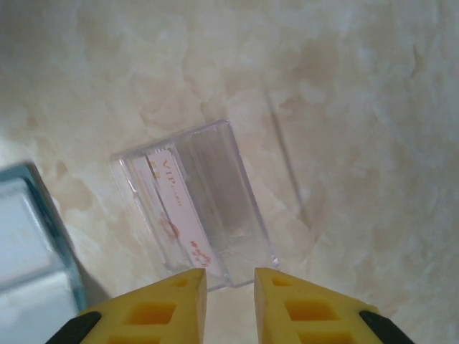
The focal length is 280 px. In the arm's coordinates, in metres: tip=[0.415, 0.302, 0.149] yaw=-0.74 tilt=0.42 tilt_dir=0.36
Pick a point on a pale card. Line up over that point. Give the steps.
Pale card: at (176, 208)
Going straight down, the gripper lands at: (203, 222)
Offset right in the image ≈ -0.017 m
Offset up in the image ≈ 0.006 m
Image right, in the arm's axes = (cos(yaw), sin(yaw)) = (cos(-0.74), sin(-0.74)) = (0.738, -0.674)
Image up, in the arm's axes = (-sin(yaw), cos(yaw)) = (0.674, 0.738)
Move = offset right × image right + offset up × image up = -0.017 × (0.738, -0.674) + 0.006 × (0.674, 0.738) = (-0.009, 0.016) m
Goal = tip + move = (0.415, 0.302) + (-0.009, 0.016) = (0.406, 0.318) m
Length of the move = √((-0.009)² + 0.016²) = 0.018 m
Already lined up (within 0.02 m)? 0.018 < 0.02, so yes
